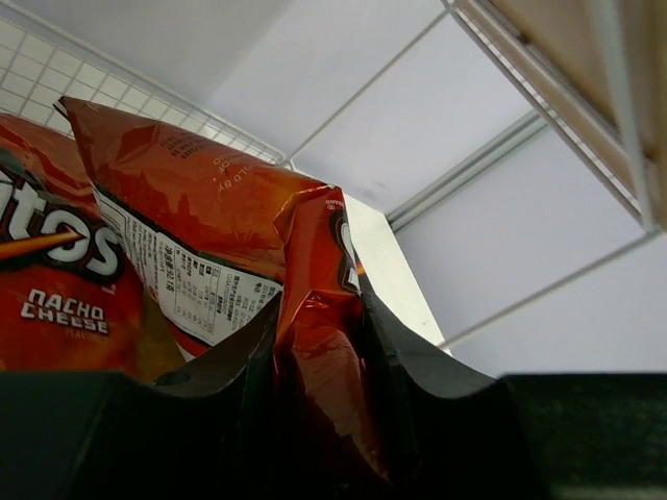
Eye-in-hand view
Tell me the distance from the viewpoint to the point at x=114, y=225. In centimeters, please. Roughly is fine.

Around 17 cm.

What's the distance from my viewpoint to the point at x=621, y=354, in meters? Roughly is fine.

Around 0.54 m.

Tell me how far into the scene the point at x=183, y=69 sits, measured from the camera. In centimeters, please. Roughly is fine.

Around 39 cm.

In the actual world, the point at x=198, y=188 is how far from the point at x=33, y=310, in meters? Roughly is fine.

Around 0.08 m.

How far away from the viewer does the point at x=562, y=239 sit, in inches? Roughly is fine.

Around 24 in.

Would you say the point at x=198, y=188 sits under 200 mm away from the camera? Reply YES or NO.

YES.

